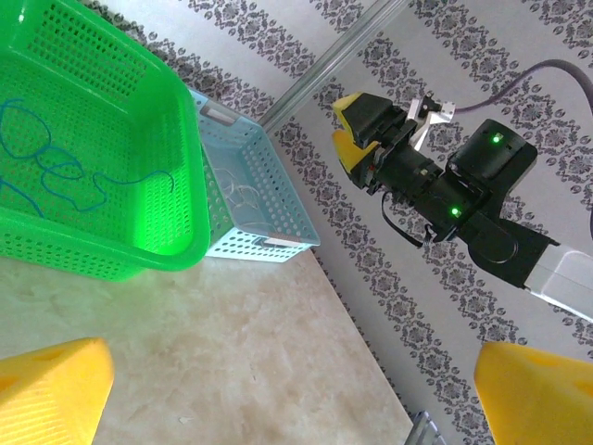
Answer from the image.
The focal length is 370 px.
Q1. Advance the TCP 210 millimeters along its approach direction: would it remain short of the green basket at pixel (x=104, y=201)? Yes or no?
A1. yes

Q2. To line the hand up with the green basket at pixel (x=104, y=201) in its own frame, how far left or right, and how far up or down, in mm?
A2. 224 millimeters to the left / 92 millimeters down

